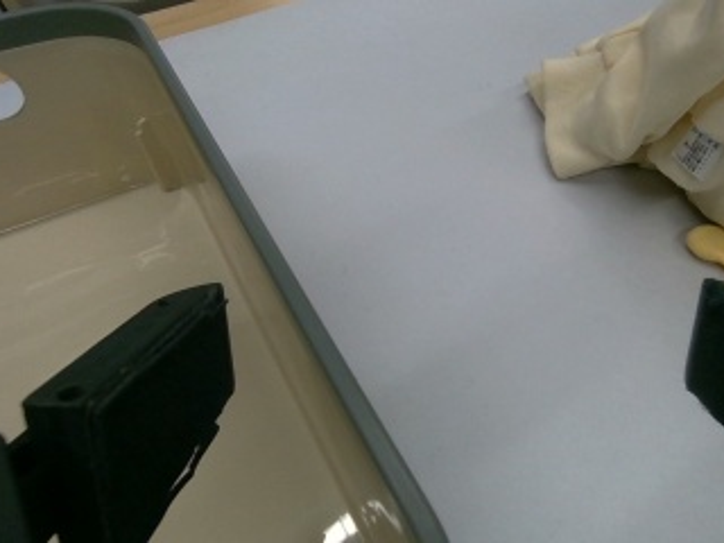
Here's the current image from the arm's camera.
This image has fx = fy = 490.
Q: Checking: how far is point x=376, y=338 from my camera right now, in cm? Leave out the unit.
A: 20.1
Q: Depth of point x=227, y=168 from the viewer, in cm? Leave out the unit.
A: 13.7
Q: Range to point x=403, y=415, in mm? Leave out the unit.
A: 181
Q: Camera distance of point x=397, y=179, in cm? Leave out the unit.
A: 25.9
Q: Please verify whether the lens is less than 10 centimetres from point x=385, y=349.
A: no
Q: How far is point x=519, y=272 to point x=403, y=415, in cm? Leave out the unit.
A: 8.4
